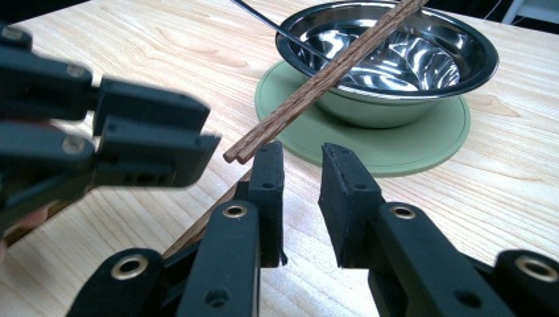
The camera is separated from the surface at (40,95) by ninety-seven millimetres.
In camera coordinates, the surface at (124,200) has a depth of one hundred sixty-five millimetres.
From the lens, the surface at (357,136) is about one hundred ninety-one millimetres away.
